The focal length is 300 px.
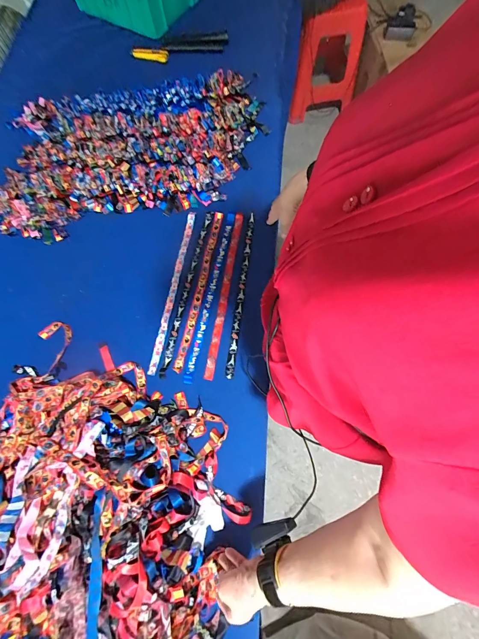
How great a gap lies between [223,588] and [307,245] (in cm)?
51.5

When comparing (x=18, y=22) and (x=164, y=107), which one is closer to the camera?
(x=164, y=107)

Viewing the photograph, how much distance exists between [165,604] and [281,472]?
2.830 ft

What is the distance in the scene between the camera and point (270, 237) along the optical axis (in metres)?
0.80

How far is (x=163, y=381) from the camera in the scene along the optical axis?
0.69 m

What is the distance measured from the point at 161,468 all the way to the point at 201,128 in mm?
942

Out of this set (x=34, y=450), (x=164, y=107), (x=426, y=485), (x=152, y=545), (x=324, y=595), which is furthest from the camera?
(x=164, y=107)

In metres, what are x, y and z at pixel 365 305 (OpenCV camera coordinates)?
(0.078, -0.009, 0.183)

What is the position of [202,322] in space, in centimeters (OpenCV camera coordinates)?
(-9.1, 0.8, 73.5)

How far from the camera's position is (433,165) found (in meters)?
0.17

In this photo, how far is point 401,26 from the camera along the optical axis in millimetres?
1518

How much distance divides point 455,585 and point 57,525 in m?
0.64

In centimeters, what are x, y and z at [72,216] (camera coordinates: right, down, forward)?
(-48.2, -29.7, 85.2)

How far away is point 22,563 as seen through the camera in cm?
55.3

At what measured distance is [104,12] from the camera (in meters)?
1.11

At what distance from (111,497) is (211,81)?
1170mm

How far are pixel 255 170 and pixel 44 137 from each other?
677 millimetres

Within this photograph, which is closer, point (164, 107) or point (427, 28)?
point (164, 107)

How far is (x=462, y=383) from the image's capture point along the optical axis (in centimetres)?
15.6

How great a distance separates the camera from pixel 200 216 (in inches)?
32.65

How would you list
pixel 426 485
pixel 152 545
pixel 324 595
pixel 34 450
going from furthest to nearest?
pixel 34 450 > pixel 152 545 > pixel 324 595 > pixel 426 485

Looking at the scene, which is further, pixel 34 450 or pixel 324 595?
pixel 34 450

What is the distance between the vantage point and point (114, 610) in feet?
1.69
